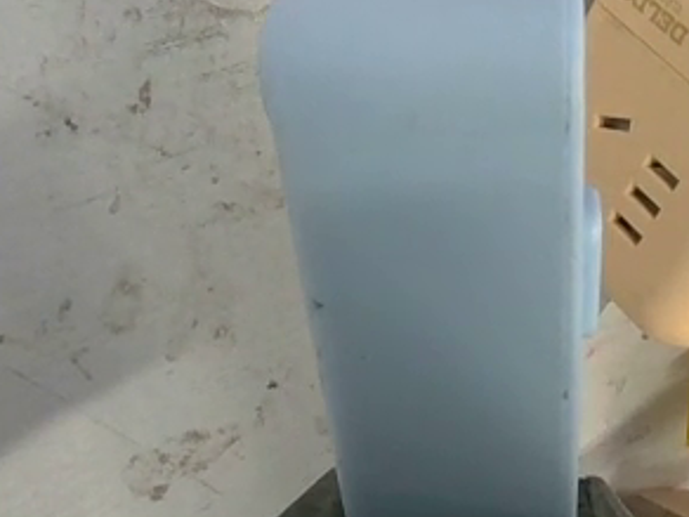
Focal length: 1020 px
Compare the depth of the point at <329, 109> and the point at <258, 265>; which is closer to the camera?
point at <329, 109>
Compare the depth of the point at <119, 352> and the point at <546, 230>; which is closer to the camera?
point at <546, 230>
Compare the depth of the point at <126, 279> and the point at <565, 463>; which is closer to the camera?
point at <565, 463>
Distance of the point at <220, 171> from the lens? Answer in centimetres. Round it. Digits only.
18
